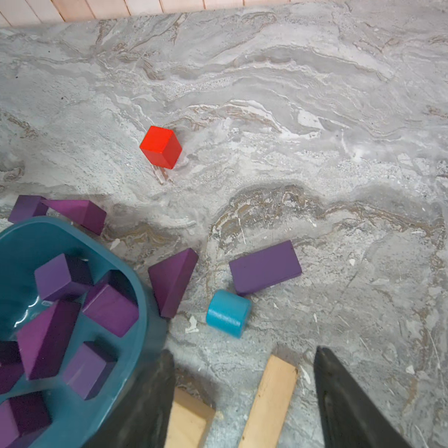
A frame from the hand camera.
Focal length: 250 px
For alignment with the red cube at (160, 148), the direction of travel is left.
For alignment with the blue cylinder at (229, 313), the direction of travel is left.
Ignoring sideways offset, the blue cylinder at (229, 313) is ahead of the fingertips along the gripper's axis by 8.6 cm.
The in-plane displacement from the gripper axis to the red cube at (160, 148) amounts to 9.6 cm to the left and 3.2 cm up.
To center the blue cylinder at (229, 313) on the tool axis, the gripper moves 1.6 cm to the left and 6.3 cm down.
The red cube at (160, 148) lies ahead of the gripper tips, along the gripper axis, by 21.2 cm.
